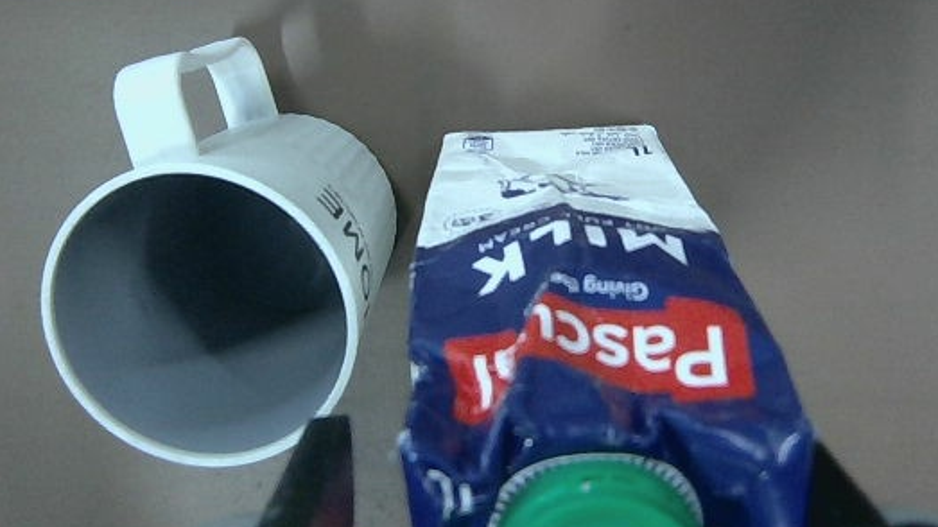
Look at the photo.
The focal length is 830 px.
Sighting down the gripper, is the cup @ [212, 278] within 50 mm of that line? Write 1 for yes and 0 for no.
0

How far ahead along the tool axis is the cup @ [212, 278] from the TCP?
135 mm

